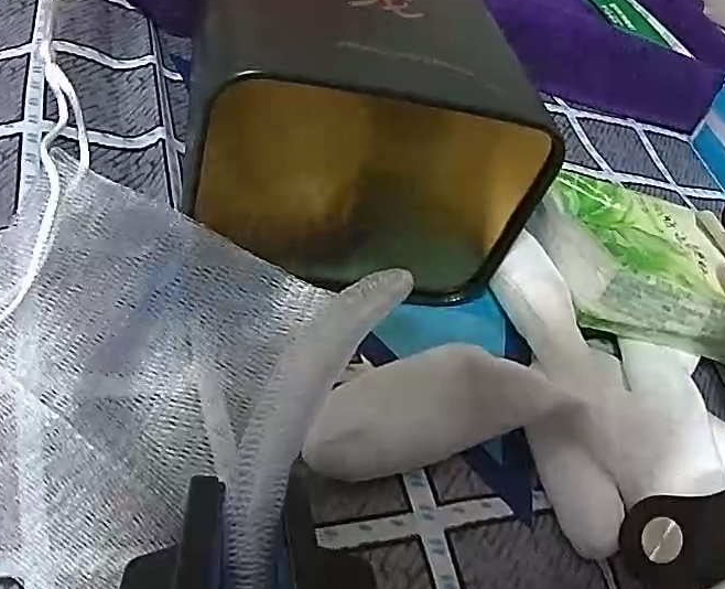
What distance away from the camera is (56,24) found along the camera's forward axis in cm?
19.7

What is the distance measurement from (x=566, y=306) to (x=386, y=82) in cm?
7.7

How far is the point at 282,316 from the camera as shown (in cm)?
13.7

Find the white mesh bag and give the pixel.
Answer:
(89, 377)

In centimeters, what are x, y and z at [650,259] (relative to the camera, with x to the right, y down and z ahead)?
(7.9, -1.0, 17.2)

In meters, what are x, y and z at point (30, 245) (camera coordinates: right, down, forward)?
(-0.071, -0.011, 0.133)

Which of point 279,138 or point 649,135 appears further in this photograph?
point 649,135

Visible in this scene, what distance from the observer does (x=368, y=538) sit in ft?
0.431

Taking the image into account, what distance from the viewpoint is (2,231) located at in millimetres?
148

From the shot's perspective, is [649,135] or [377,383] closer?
[377,383]

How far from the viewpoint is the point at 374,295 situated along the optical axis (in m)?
0.132

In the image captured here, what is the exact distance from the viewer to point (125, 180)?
173 mm

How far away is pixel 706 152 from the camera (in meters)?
0.301

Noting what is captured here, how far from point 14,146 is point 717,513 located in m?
0.201

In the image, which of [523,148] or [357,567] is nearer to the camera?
[357,567]

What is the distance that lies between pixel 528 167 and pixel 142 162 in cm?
10.3

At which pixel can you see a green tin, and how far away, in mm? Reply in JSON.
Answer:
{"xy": [365, 79], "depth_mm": 129}

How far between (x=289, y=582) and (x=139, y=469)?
0.045 m

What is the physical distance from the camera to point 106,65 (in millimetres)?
199
